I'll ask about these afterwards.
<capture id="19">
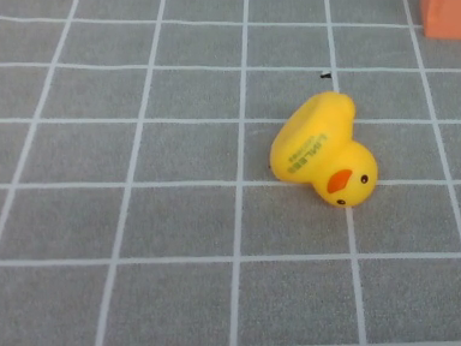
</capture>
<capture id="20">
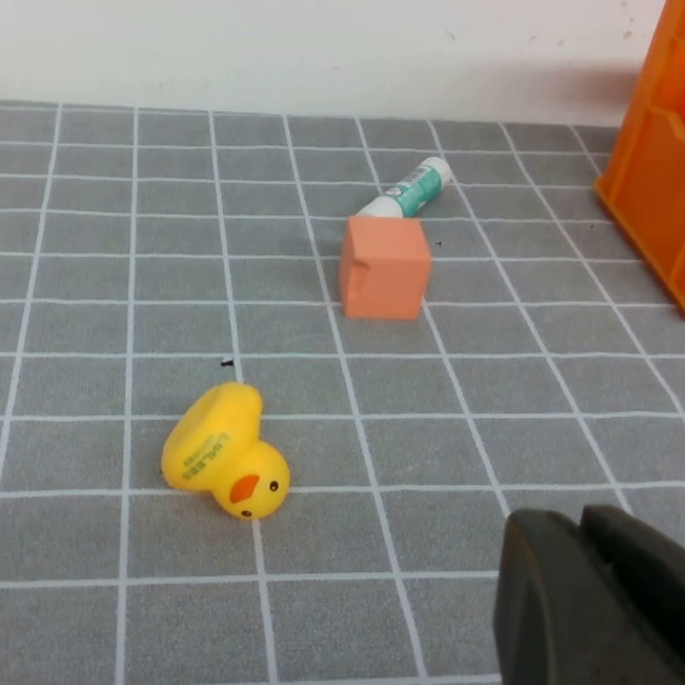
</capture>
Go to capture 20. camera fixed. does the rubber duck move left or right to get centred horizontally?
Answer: Right.
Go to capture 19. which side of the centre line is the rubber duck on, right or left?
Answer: Right.
